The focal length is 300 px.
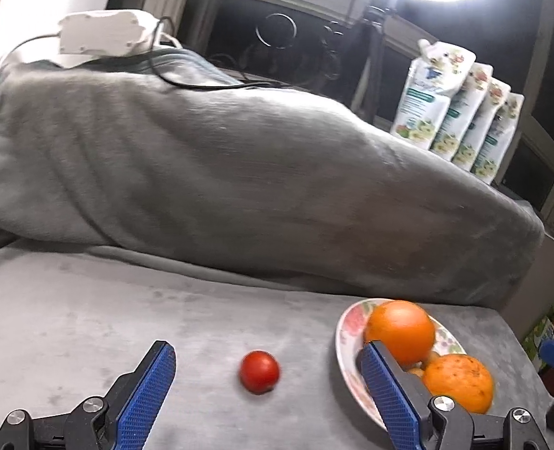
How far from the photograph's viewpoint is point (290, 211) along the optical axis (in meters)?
0.286

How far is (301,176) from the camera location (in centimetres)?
27.2

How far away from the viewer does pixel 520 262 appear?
0.396 metres

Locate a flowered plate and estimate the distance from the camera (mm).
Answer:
(346, 331), 261 mm

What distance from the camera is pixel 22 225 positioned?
0.229 meters

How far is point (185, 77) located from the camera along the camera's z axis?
23.1 centimetres

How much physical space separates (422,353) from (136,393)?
0.858 ft

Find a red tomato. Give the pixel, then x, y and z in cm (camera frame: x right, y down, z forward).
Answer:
[259,372], at (-1.3, 11.1, 20.3)

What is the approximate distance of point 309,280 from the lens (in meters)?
0.344

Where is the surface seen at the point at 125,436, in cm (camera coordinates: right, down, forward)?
(-4.1, 5.5, 5.6)

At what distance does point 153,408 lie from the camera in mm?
79

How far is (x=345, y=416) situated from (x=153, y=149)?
28.7 cm

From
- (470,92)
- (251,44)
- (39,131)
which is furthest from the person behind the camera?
(251,44)

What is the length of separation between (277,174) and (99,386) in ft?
0.769

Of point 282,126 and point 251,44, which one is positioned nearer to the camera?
point 282,126

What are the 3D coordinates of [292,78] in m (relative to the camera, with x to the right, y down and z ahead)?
(0.060, -0.551, 1.005)

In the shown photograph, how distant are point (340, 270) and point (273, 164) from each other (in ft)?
0.500

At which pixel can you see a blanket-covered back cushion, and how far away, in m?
(227, 178), 0.263 m

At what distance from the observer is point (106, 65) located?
0.767 ft

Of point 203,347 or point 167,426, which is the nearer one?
point 167,426
